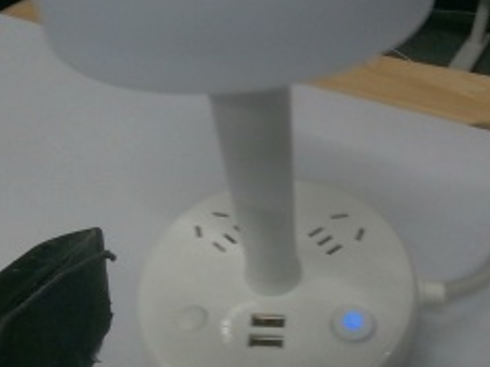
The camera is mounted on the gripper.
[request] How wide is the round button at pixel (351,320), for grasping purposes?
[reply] 1.5 cm
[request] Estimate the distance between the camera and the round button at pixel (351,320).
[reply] 17.1 cm
